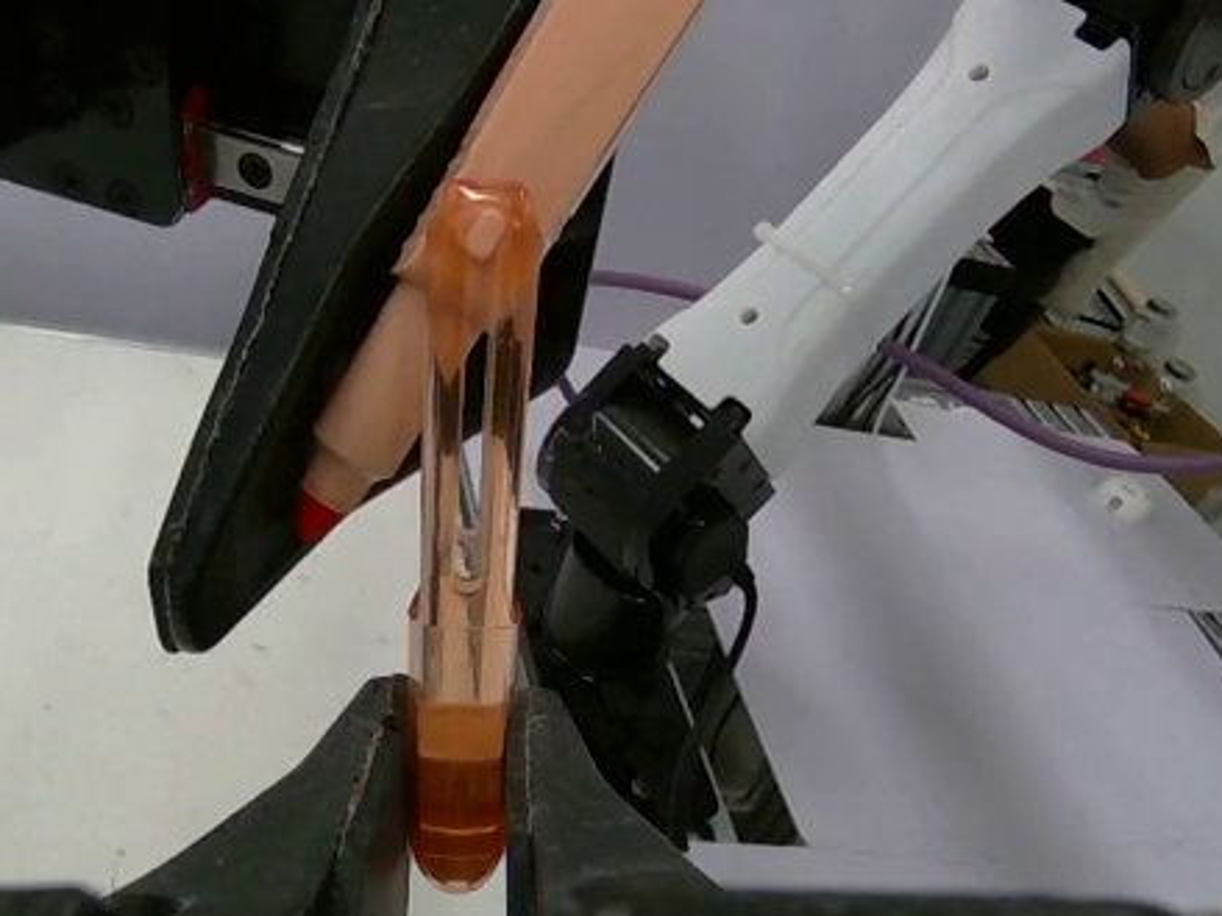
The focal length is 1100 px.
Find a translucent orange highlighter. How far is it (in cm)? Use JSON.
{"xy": [480, 243], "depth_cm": 10.7}
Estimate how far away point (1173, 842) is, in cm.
55.7
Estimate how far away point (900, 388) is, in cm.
85.4
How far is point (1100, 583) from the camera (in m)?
0.721
